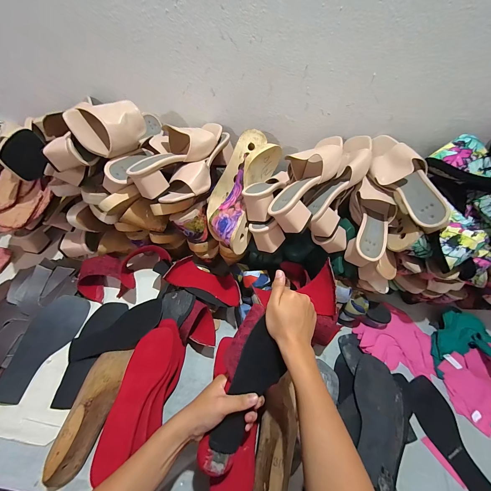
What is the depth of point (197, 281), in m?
0.54
